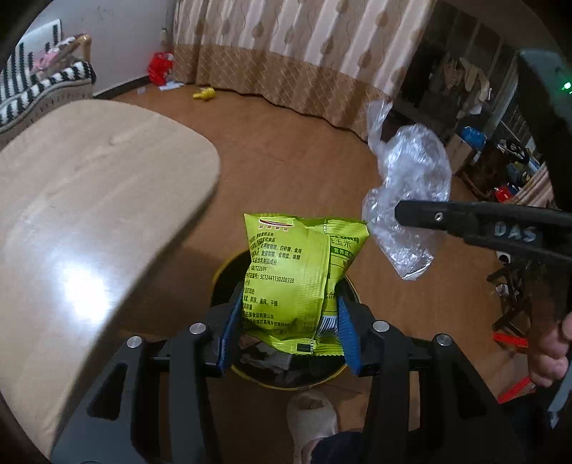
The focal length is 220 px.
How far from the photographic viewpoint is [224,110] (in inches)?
50.30

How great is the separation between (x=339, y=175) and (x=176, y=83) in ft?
5.814

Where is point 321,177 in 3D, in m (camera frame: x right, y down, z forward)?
(0.163, -0.256, 1.013)

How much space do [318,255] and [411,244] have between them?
0.080 meters

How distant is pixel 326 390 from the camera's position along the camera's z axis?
0.451 m

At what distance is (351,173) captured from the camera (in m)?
1.120

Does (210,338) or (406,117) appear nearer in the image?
(210,338)

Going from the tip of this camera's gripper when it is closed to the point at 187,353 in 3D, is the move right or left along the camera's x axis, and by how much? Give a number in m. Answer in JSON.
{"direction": "left", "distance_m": 0.033}

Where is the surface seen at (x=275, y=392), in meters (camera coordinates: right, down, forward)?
(-0.028, 0.393, 0.430)

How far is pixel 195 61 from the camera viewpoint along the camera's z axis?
4.543 feet

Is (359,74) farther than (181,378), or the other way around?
(359,74)

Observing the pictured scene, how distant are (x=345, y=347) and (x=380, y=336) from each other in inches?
0.78

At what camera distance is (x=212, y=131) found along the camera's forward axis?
106.7 cm

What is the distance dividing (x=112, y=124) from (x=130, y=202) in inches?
6.67

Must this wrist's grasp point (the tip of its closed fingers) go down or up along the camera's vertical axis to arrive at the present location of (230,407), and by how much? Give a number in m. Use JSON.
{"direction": "down", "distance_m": 0.379}

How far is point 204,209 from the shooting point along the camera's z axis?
0.511ft

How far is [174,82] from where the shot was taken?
1.526m

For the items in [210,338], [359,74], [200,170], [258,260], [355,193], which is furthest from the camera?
[359,74]

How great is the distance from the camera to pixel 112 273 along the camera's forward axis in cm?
9.8

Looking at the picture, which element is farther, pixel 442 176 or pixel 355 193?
pixel 355 193

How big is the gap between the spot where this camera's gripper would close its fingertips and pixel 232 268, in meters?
0.238

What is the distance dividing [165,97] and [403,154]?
1847 mm

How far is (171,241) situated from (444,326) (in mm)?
948

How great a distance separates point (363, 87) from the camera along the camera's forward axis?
1.226 meters

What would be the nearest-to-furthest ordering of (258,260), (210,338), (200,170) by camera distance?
(210,338) < (258,260) < (200,170)

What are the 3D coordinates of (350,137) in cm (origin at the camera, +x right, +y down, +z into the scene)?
(45.8, -68.8, 144.8)

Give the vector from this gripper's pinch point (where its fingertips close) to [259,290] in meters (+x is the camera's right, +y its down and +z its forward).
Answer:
(-0.013, -0.007, -0.030)
